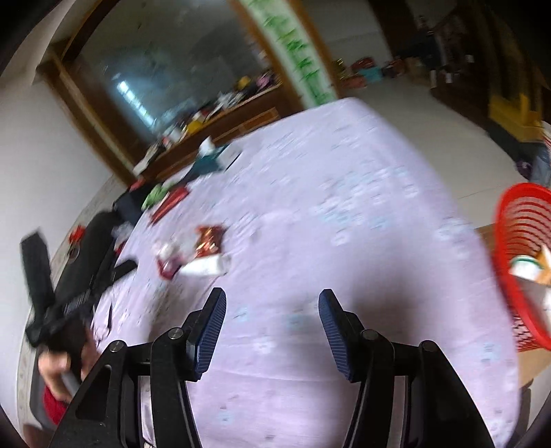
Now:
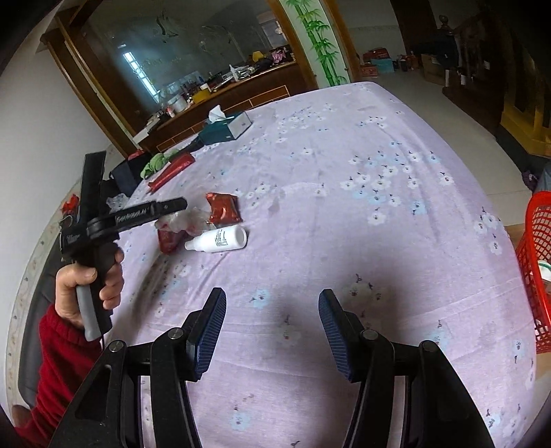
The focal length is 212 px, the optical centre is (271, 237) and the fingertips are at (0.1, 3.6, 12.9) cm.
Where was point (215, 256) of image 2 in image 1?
[206, 281]
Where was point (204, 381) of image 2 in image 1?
[199, 385]
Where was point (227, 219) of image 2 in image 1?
[216, 248]
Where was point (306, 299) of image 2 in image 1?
[280, 314]
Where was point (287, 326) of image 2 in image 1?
[265, 337]
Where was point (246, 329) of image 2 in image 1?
[232, 341]
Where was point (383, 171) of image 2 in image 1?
[352, 192]
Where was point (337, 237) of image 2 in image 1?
[307, 258]
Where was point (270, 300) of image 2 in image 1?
[251, 316]
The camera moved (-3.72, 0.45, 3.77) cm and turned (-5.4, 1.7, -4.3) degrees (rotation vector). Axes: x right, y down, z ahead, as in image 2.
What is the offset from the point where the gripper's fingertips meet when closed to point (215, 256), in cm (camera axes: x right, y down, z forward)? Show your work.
Match in image 1: (206, 281)
Lens distortion: too large to triangulate
Depth ≈ 28.6 cm
Right of the camera ≈ -7.8 cm
Down from the camera ≈ 2.5 cm
From the fingertips = (right, down, depth) − fingertips = (-7.8, 2.5, 28.6) − (0.1, 3.6, 12.9) = (-7.9, -1.1, 15.7) cm
Would closing now pinch that exact spot? no
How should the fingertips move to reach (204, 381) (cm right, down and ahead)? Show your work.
Match in image 1: (199, 385)
Lens distortion: too large to triangulate
Depth ≈ 17.7 cm
Right of the camera ≈ -7.1 cm
Down from the camera ≈ 15.0 cm
From the fingertips = (right, down, depth) − fingertips = (-7.1, 15.0, 17.7) − (0.1, 3.6, 12.9) = (-7.2, 11.4, 4.8) cm
Would closing now pinch that exact spot? no
